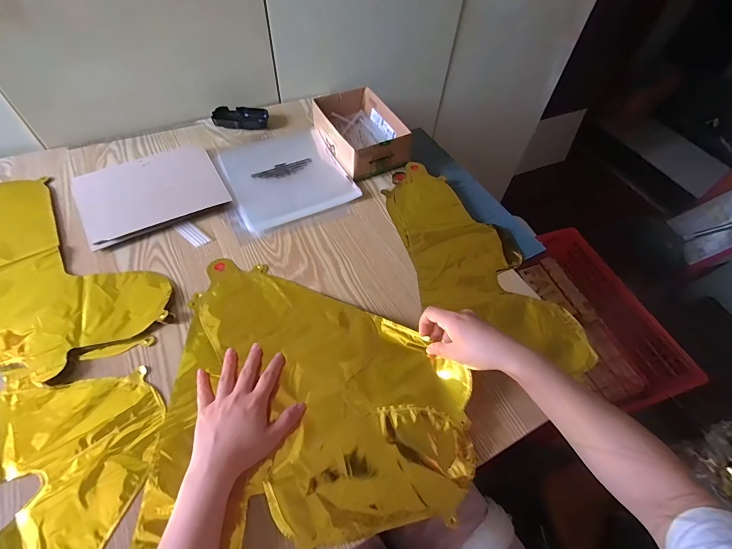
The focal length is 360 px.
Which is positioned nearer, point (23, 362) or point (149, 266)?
point (23, 362)

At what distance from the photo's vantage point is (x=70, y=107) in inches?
26.65

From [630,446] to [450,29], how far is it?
37.84 inches

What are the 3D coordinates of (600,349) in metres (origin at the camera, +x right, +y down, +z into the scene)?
(0.650, 0.207, 0.999)

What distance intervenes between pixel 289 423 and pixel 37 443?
0.913 ft

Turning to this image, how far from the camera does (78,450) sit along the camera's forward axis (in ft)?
1.320

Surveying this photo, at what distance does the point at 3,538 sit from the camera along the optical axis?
1.159ft

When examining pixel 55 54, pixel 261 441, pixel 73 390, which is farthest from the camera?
pixel 55 54

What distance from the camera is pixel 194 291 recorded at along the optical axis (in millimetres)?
526

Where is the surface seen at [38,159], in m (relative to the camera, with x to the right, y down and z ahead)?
(-0.616, -0.216, 0.679)

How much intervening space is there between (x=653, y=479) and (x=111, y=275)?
0.706 meters

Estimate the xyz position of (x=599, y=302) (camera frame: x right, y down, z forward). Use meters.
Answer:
(0.662, 0.080, 1.024)

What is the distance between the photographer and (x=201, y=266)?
0.554 metres

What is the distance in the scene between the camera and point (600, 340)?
1009mm

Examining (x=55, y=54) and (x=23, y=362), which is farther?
(x=55, y=54)

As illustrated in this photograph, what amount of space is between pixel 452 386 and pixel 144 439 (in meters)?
0.362

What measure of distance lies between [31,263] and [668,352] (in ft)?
4.272

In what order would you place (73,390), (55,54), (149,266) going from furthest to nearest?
(55,54) > (149,266) > (73,390)

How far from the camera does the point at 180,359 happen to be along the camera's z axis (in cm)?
46.8

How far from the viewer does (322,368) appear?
468mm

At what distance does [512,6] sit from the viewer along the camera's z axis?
119.5cm

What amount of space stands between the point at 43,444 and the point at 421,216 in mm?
597

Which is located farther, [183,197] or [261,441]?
[183,197]
